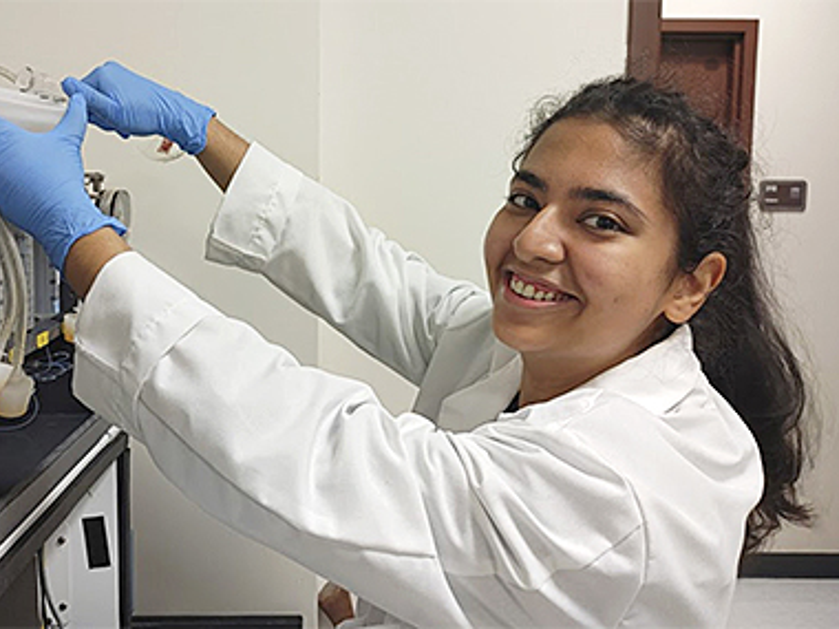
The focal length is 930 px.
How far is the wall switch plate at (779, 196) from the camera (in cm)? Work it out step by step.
Edges: (757, 195), (807, 195)
Actual size ~ 15.9 cm
Size in the image = 807 - 757 = 50 px
Distance = focal length * actual size / size in the image = 930 * 15.9 / 50 = 295.7 cm
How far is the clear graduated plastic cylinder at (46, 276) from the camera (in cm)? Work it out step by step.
Edges: (39, 244), (39, 320)
Actual size ~ 12.3 cm
Size in the image = 320 - 244 = 76 px
Distance = focal length * actual size / size in the image = 930 * 12.3 / 76 = 150.5 cm
